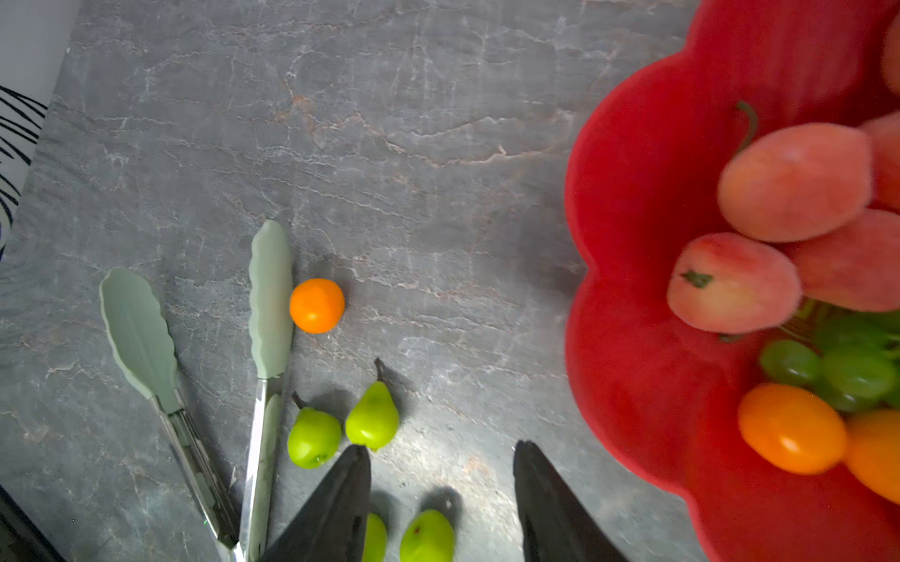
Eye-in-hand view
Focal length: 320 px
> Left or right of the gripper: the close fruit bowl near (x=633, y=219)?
right
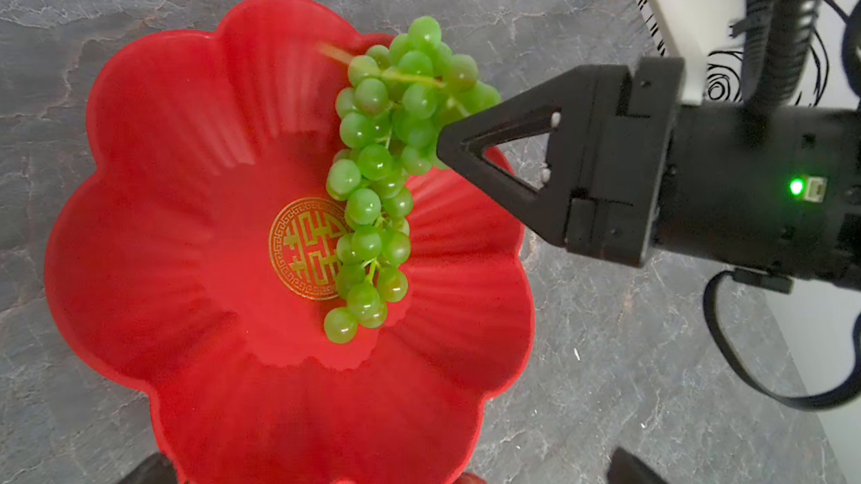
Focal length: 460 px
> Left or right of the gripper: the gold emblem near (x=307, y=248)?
left
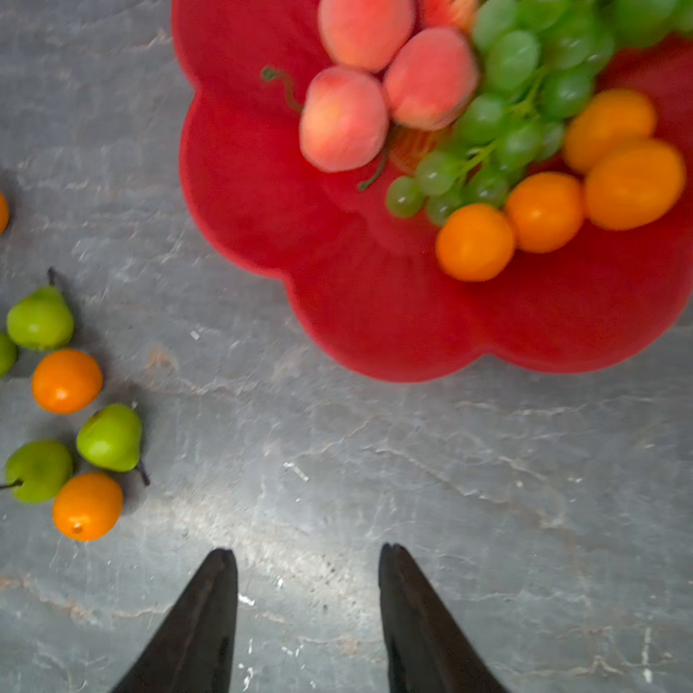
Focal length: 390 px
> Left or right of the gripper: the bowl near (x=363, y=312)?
right
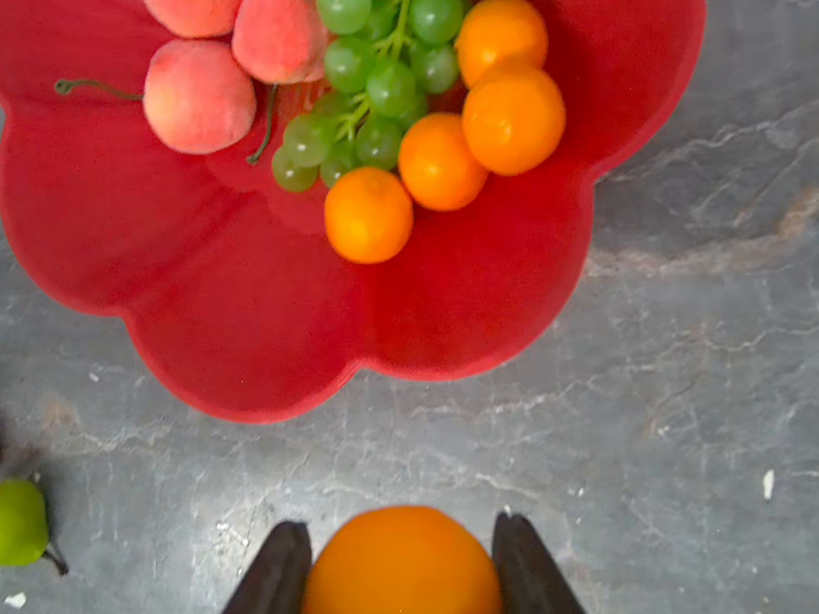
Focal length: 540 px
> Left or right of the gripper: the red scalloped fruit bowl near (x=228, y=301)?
left
